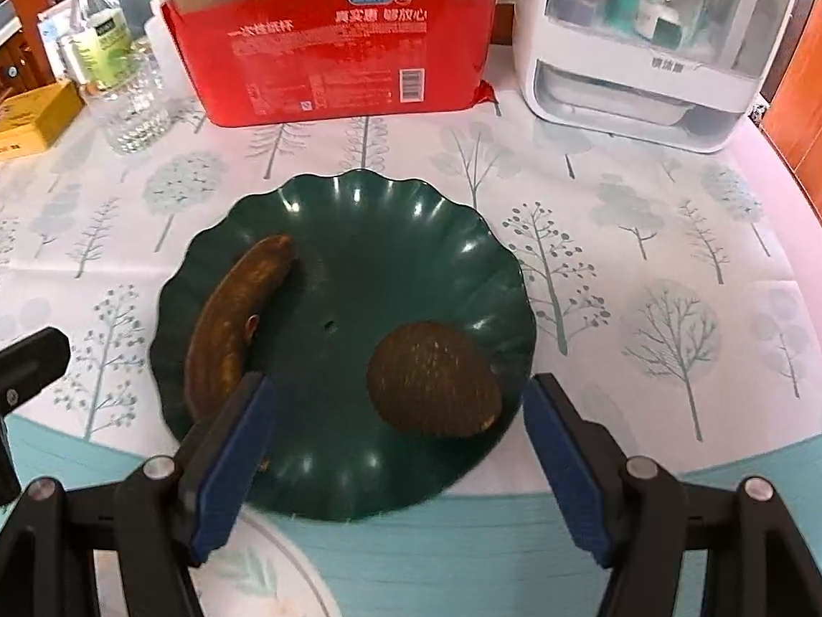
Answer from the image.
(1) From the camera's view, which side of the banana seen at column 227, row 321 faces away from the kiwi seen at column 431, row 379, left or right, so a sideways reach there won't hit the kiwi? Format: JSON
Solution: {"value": "left"}
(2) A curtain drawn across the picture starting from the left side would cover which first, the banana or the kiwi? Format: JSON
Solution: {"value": "the banana"}
